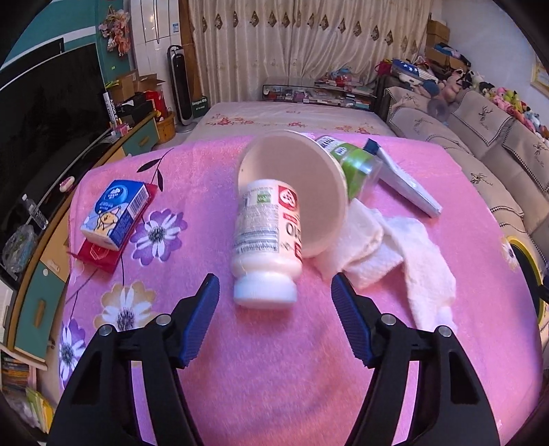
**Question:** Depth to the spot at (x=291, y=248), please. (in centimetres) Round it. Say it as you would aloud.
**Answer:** Twelve centimetres.

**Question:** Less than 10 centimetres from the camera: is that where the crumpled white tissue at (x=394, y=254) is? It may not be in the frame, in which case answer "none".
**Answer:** No.

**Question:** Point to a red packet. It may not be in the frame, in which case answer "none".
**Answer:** (x=99, y=255)

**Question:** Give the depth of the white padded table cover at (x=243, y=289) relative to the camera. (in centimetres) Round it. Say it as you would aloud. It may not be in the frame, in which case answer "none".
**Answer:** none

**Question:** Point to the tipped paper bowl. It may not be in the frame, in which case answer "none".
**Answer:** (x=308, y=178)

